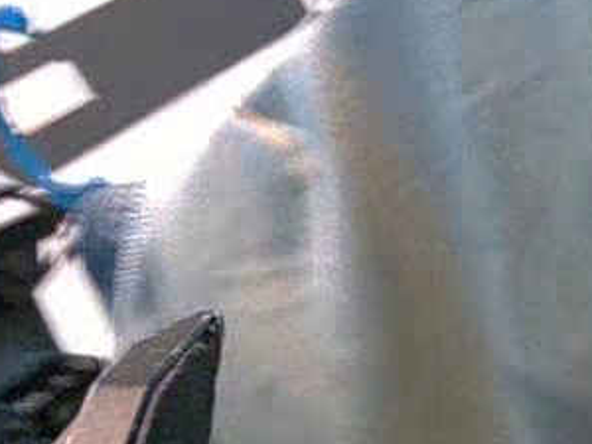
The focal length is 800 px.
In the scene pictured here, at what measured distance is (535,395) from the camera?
13.4 centimetres

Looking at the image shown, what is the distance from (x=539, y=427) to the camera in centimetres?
13.7

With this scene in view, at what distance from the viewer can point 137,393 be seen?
89mm

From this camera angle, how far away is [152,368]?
9.4cm

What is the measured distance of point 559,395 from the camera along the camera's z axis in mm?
131

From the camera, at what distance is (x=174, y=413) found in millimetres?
91
